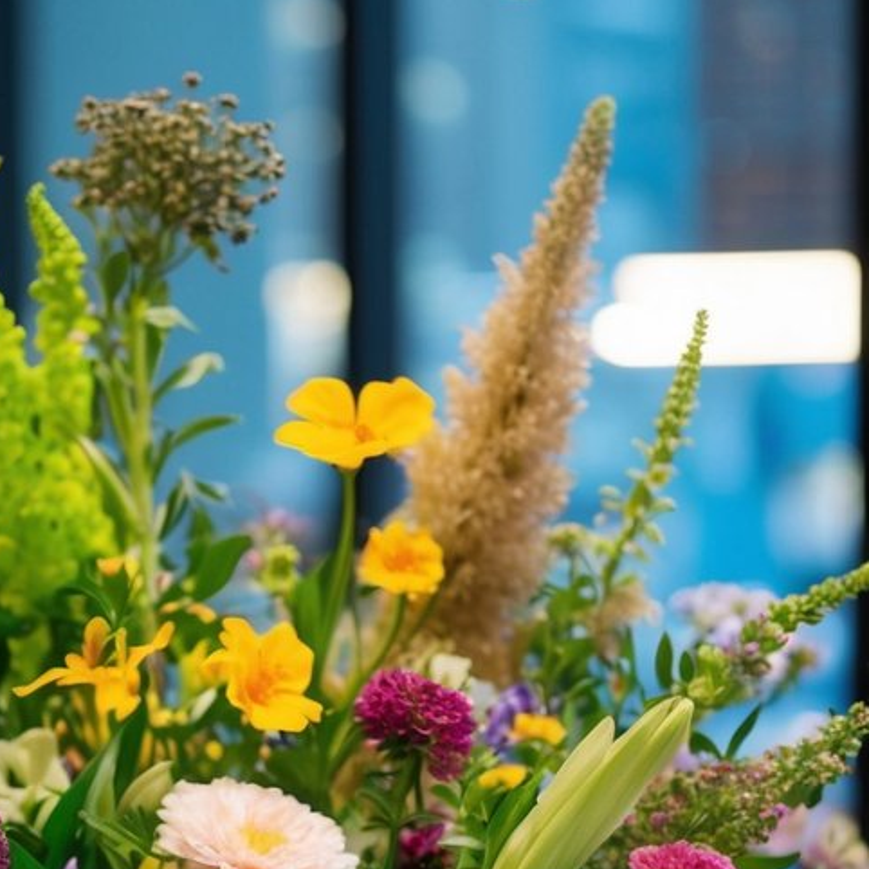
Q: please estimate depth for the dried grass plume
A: approx. 184 cm
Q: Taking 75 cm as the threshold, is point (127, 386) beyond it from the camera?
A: yes
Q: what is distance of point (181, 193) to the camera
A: approx. 181 cm
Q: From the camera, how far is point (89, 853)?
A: approx. 165 cm
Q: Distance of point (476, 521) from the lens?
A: approx. 185 cm
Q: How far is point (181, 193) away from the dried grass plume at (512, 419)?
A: approx. 18 cm
